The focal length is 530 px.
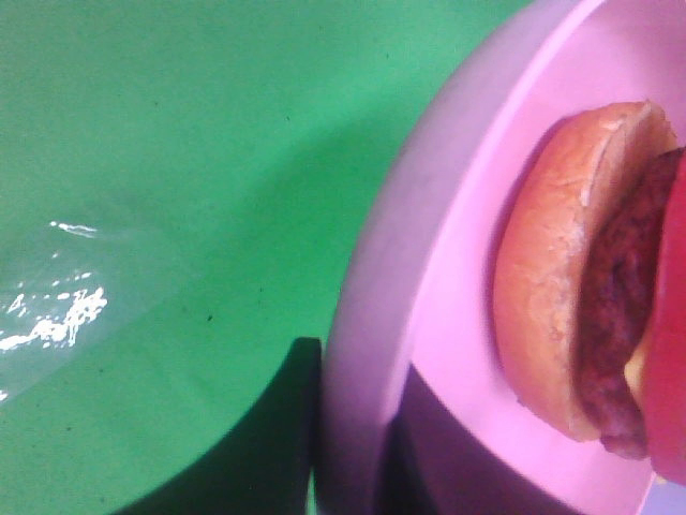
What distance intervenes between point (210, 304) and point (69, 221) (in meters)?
0.077

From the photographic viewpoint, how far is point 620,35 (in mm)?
138

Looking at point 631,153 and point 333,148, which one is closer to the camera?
point 631,153

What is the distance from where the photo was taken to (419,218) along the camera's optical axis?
0.285 ft

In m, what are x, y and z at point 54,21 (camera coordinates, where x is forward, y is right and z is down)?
(0.217, -0.116, -0.087)

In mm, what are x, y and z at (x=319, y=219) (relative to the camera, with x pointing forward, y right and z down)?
(304, -13, -10)

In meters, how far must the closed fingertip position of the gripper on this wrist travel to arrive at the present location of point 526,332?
0.052

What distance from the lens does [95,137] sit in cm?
23.3

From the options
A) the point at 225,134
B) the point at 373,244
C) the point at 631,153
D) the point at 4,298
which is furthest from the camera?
the point at 225,134

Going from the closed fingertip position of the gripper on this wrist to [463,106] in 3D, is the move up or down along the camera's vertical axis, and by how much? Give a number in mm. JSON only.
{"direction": "up", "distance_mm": 54}

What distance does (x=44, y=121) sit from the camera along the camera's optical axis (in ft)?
0.726

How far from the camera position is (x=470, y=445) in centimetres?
7.7

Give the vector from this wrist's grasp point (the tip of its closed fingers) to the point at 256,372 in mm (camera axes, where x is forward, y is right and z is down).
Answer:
(176, -48, 43)

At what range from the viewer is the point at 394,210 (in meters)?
0.093

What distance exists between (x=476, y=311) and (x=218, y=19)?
7.43 inches

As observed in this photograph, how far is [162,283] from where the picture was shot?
0.259m

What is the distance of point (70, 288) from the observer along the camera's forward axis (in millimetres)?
237

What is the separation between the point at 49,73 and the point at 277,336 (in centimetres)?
16.8

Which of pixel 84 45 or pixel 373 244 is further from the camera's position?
pixel 84 45

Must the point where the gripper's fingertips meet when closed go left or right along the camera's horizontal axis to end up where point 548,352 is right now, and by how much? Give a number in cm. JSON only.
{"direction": "right", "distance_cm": 5.1}

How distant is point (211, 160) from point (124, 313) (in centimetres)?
8.3

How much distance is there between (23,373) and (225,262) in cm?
9.9

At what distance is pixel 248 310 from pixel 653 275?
208 millimetres

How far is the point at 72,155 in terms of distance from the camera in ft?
0.751

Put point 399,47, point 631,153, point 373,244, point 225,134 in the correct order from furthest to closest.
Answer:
point 399,47, point 225,134, point 631,153, point 373,244

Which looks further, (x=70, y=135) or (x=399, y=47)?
(x=399, y=47)

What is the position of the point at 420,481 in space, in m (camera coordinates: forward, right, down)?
(0.067, 0.010, 0.030)
